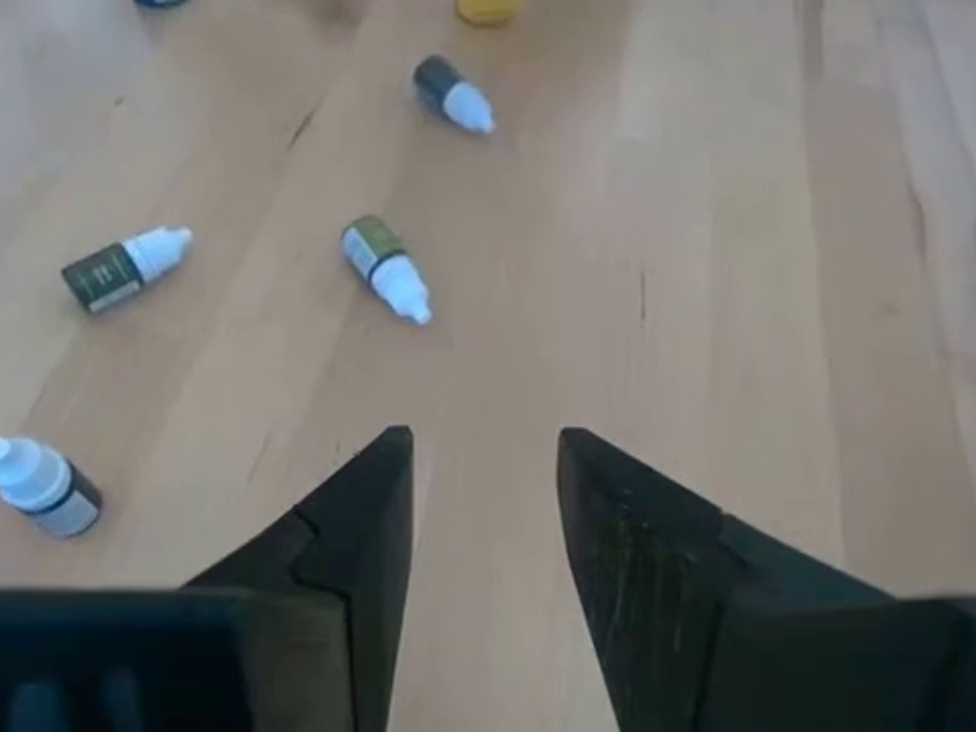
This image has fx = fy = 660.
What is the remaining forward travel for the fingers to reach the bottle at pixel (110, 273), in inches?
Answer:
5.5 in or so.
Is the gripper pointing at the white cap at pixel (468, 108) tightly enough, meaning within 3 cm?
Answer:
nope
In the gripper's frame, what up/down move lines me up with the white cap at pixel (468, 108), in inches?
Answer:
Go 2.4 in up.
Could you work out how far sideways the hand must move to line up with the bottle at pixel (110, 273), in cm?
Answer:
Around 12.4 cm left.
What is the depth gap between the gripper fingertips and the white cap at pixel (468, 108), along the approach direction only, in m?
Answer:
0.224 m forward.
